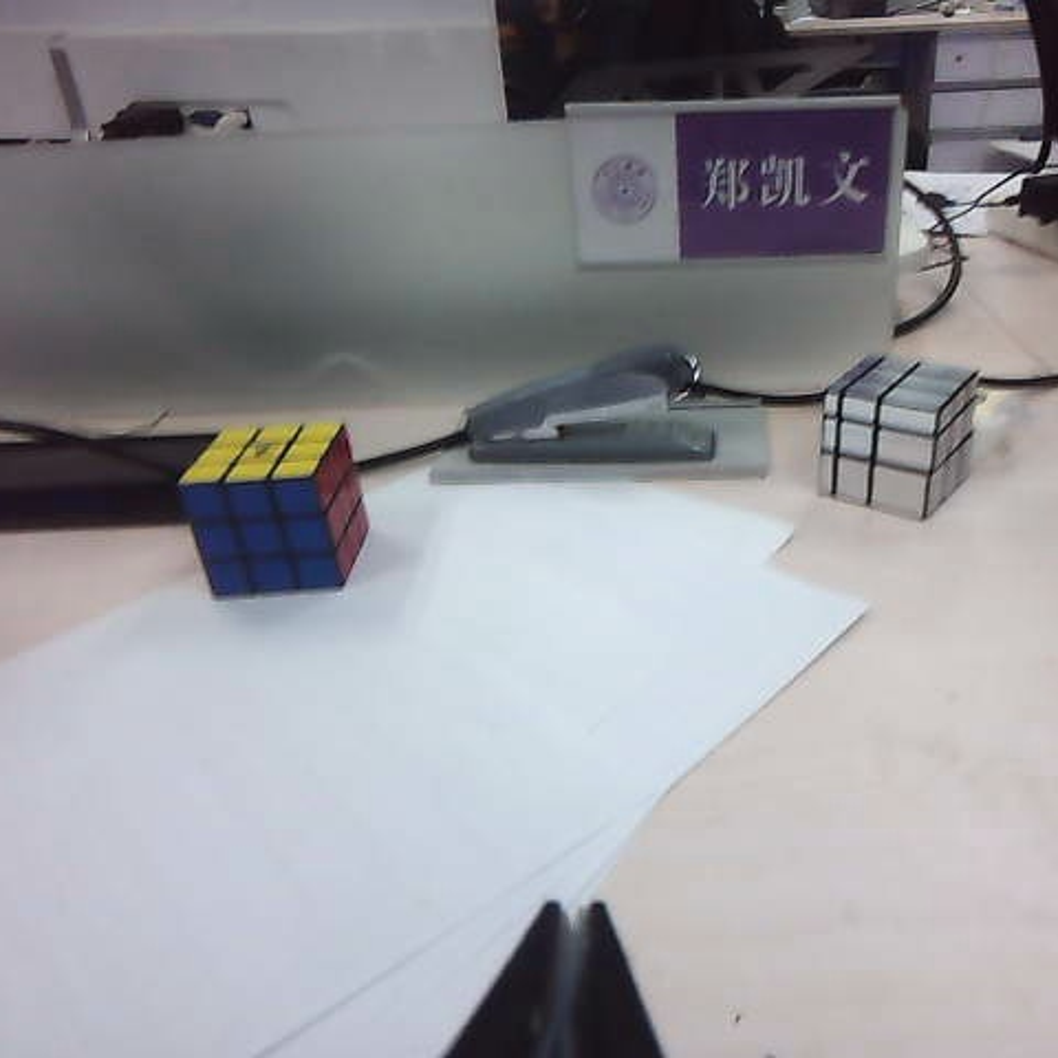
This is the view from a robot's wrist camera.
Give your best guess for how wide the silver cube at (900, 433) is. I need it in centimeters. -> around 7.7 cm
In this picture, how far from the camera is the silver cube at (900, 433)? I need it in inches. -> around 18.3 in
